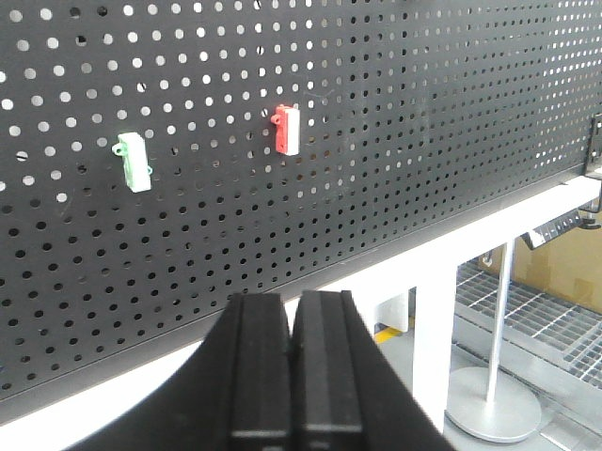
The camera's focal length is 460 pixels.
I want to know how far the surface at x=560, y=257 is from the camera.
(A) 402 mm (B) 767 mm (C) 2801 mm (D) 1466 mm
D

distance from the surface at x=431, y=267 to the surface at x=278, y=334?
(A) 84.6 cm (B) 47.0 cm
B

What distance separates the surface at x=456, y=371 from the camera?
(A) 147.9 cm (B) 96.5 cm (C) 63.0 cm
A

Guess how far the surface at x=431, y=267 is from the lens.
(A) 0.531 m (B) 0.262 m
A

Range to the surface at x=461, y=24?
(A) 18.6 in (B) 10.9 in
A

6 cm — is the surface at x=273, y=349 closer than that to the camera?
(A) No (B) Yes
A

